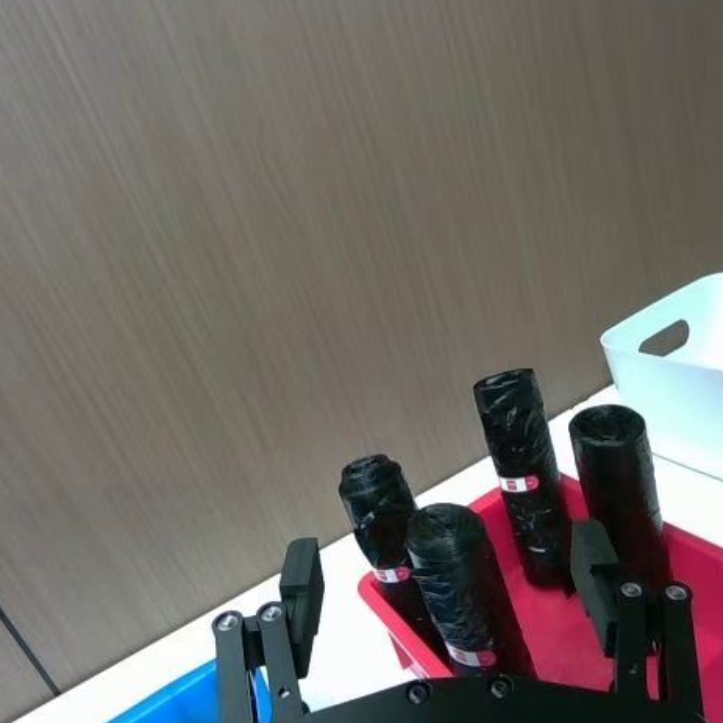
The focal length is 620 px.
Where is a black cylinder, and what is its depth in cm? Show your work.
Location: (458, 573)
Edges: (428, 610), (503, 584)
Size in the image = √((503 - 428)² + (610 - 584)²) = 79 px
Real size ≈ 4.0 cm
Depth = focal length × real size / size in the image = 620 × 4.0 / 79 = 31.4 cm
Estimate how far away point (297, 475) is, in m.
0.581
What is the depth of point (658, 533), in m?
0.362
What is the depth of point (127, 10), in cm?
45.4
